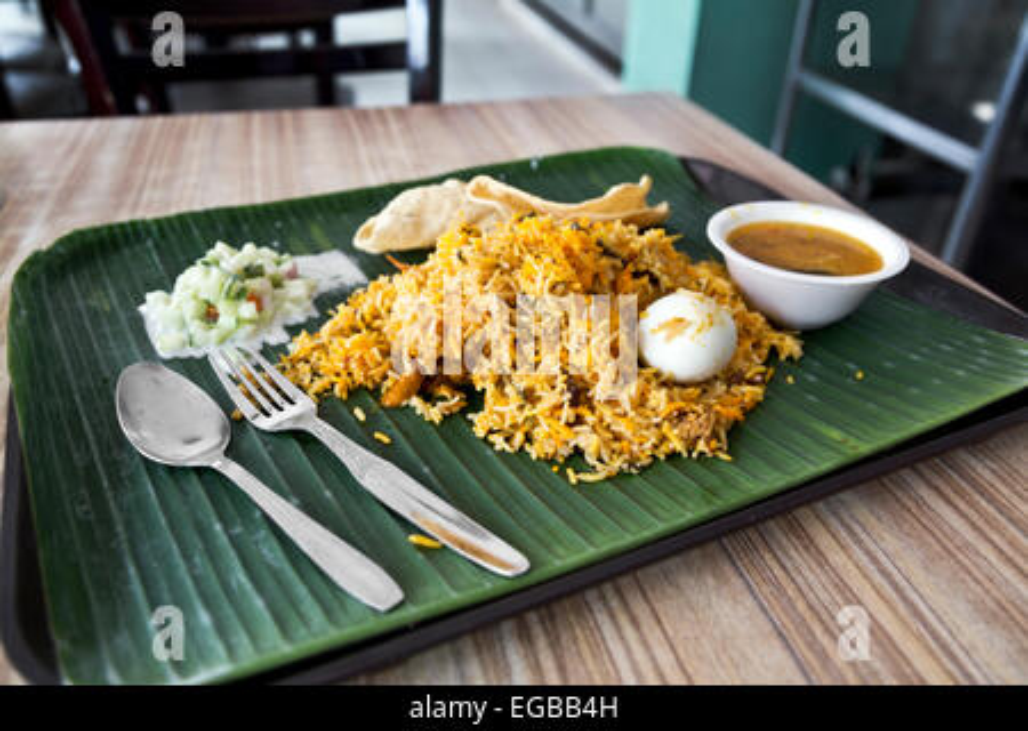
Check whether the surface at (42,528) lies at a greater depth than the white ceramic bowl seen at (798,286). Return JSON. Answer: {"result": false}
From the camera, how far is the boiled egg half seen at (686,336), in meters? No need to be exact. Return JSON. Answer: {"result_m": 0.47}
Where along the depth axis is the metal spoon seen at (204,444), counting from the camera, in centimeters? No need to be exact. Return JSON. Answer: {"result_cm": 43}
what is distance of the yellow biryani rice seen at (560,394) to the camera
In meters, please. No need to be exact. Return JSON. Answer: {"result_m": 0.46}
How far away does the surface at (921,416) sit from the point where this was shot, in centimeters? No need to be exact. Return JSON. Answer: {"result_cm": 45}
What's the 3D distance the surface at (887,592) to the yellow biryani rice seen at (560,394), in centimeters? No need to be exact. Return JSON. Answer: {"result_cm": 16}
